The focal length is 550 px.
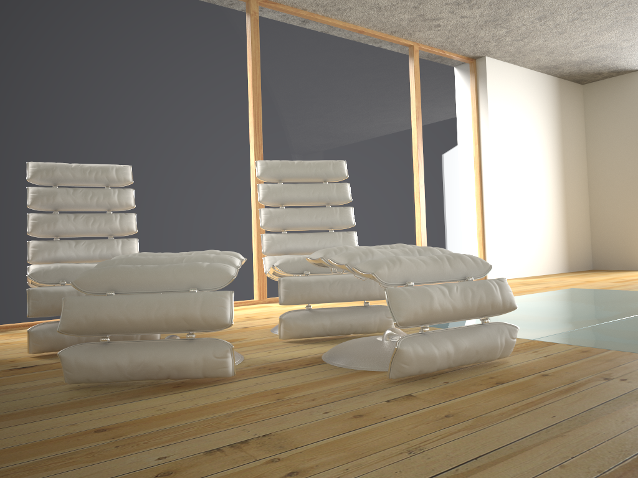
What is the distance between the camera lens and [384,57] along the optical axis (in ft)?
17.4

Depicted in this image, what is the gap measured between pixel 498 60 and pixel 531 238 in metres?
2.06

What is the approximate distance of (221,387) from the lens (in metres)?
1.76

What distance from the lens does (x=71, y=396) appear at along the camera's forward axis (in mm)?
1719

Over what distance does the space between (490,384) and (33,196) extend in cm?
255

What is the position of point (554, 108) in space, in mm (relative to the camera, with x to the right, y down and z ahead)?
(2920, -1415, 6857)

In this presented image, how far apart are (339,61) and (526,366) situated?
3644 millimetres

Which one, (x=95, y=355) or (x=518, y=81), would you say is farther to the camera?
(x=518, y=81)

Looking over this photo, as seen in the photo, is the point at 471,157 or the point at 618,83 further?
the point at 618,83

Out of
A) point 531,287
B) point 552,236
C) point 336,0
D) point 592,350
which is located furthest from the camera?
point 552,236

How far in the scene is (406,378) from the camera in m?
1.80

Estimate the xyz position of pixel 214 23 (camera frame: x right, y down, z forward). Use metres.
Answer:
(-0.80, -1.52, 4.21)

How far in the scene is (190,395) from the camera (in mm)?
1679

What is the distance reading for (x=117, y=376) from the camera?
1785mm

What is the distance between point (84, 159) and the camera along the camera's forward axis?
358 cm

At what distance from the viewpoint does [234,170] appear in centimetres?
424

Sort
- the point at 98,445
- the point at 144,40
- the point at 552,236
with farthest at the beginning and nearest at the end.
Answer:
1. the point at 552,236
2. the point at 144,40
3. the point at 98,445

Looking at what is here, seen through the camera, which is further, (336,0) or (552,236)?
(552,236)

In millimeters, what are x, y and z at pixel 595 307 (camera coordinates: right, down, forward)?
(1702, 526, 3402)

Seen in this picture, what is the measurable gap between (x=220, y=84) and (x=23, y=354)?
2.47 meters

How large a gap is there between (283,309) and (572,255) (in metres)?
4.62

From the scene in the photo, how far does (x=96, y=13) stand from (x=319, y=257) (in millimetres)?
2641

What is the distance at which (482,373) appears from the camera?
72.3 inches
